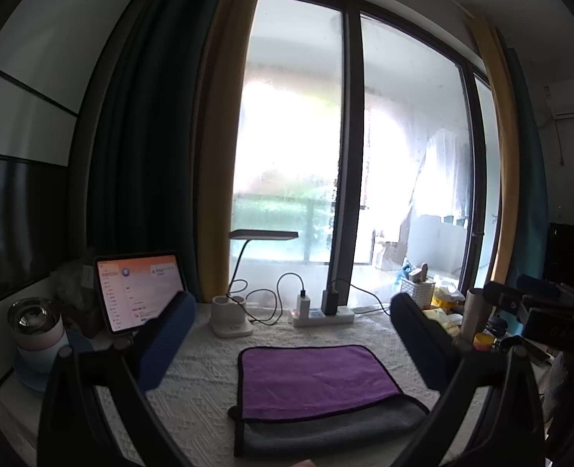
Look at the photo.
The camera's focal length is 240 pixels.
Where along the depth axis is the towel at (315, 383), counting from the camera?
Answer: About 37.1 centimeters from the camera.
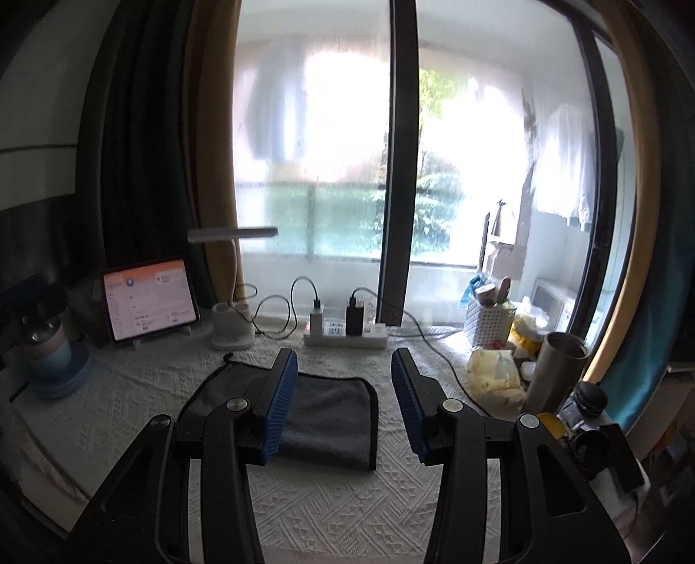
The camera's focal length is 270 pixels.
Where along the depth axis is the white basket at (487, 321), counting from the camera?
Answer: About 52.7 centimeters from the camera.
